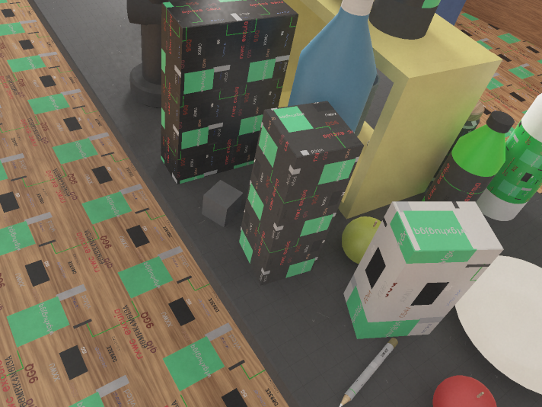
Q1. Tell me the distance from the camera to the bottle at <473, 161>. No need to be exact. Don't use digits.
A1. sixty-two centimetres

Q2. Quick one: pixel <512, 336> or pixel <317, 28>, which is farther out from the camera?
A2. pixel <317, 28>

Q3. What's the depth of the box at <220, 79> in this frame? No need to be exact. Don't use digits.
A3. fifty-eight centimetres

